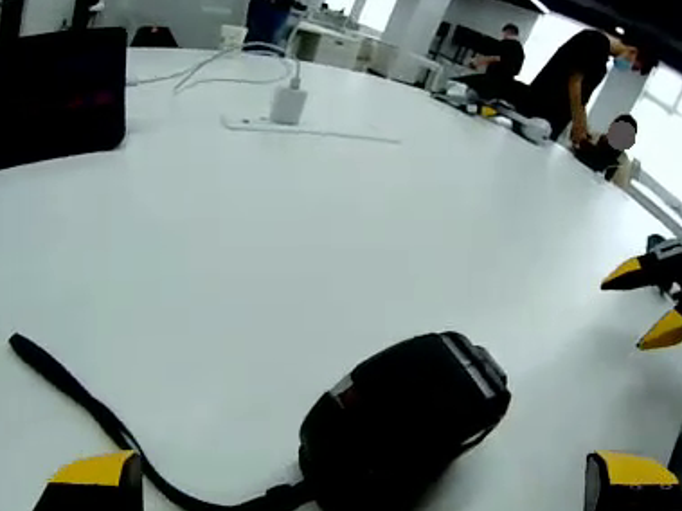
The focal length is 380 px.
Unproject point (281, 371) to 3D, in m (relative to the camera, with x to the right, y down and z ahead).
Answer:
(-0.035, 0.066, 0.211)

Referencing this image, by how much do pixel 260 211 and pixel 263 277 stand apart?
90 mm

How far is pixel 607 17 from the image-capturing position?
10.689ft

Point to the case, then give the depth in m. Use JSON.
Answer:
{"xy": [393, 425], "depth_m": 0.117}

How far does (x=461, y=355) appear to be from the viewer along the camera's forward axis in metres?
0.132

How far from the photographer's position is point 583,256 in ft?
1.737

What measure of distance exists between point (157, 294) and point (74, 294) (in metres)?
0.059

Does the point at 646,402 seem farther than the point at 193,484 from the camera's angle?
Yes

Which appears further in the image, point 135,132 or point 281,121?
point 281,121

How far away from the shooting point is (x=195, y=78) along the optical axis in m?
0.650

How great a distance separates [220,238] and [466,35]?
644.7cm

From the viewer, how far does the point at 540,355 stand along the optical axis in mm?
289

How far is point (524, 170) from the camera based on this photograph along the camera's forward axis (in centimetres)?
86.1

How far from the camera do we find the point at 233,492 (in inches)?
5.68

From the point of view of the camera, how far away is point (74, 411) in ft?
0.474

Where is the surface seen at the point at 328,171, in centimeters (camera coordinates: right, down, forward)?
(-1.6, -10.0, 44.9)

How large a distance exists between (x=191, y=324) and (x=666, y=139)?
16.810 feet

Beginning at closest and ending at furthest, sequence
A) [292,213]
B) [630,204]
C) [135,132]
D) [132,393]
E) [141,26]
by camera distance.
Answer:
[132,393]
[292,213]
[135,132]
[141,26]
[630,204]
